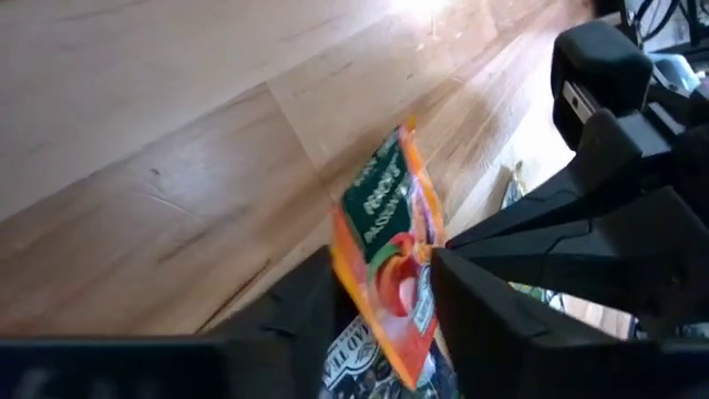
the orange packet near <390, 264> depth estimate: 11.1 cm.
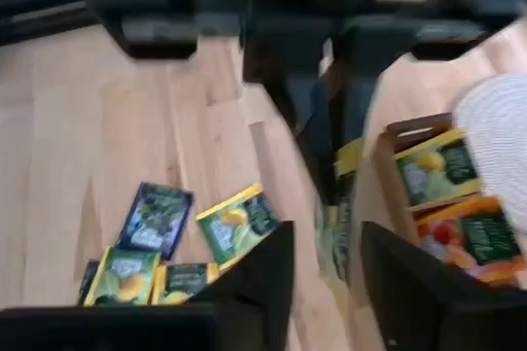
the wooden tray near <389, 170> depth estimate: 32.8 cm.
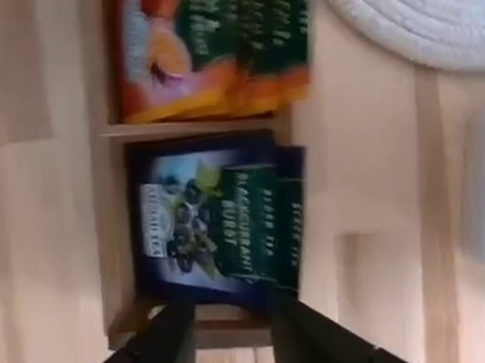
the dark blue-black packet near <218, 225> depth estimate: 16.8 cm.
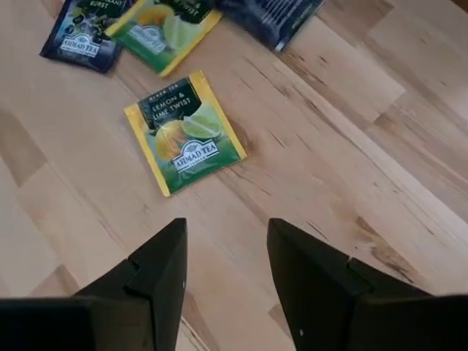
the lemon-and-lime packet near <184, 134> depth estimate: 23.0 cm.
